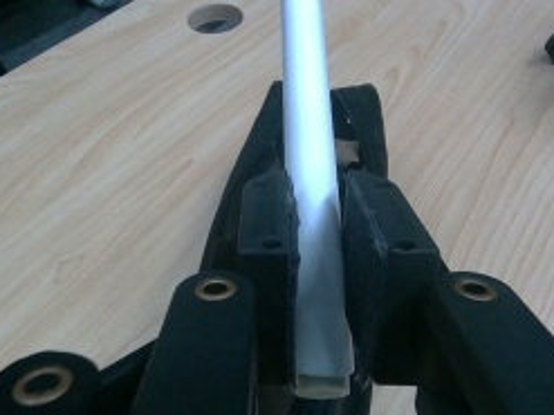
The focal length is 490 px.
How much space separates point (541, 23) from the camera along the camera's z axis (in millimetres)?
412

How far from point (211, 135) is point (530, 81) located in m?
0.242

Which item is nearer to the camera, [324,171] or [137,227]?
[324,171]

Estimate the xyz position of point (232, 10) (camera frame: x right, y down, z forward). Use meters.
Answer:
(-0.041, -0.182, 0.444)

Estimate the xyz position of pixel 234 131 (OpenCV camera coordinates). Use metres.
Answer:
(-0.030, -0.054, 0.341)

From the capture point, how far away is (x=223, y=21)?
43.9 centimetres

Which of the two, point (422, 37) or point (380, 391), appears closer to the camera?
point (380, 391)

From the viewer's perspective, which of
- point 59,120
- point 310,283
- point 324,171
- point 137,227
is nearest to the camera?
point 310,283

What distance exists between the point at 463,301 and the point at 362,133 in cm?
18.1

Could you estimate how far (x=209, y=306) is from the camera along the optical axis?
0.229 ft

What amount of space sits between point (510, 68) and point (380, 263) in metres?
0.362

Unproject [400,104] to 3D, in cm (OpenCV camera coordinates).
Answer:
(8.9, -7.5, 35.3)

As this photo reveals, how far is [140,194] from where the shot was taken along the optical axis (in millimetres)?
307

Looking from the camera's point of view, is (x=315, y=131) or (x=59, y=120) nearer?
(x=315, y=131)

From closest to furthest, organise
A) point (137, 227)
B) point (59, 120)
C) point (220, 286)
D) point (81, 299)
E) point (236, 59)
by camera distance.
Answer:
point (220, 286)
point (81, 299)
point (137, 227)
point (59, 120)
point (236, 59)

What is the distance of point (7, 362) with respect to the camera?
0.241m

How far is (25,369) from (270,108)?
0.700 feet

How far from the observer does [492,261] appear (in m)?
0.270

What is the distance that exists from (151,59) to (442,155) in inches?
9.53

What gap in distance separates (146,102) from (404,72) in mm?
199

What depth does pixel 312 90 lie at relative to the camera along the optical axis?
0.140 m

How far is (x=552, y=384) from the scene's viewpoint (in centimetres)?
5.5

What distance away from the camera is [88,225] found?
29.2cm
